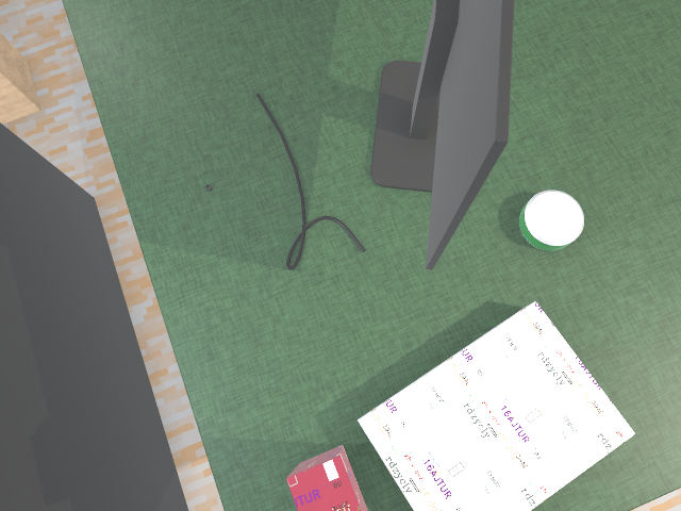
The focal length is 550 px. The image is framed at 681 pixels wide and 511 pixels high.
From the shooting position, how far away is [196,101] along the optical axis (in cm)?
88.8

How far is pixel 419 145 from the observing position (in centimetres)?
84.8

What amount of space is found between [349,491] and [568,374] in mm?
329

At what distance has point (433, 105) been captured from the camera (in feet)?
2.48

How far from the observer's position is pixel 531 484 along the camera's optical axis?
67.8 centimetres

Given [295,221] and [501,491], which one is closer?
[501,491]

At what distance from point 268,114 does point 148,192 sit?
8.78 inches

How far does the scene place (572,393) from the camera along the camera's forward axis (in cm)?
70.6

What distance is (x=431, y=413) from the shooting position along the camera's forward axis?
703mm

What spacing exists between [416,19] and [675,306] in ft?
1.96

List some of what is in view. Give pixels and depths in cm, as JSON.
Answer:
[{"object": "can", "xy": [551, 220], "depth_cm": 78.5}, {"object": "box", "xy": [497, 422], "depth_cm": 69.8}, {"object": "monitor", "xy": [465, 112], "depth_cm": 47.3}]

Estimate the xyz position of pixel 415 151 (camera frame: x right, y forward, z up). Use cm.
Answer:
(11.5, 84.5, 16.0)

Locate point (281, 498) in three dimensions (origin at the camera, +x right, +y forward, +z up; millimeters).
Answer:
(-78, 729, -323)

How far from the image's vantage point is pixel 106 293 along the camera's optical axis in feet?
5.26

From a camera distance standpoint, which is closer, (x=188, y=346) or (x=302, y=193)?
(x=188, y=346)

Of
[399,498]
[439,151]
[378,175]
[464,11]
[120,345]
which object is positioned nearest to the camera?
[464,11]

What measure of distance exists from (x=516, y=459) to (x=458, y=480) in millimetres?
78

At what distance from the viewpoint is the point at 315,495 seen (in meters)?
0.58
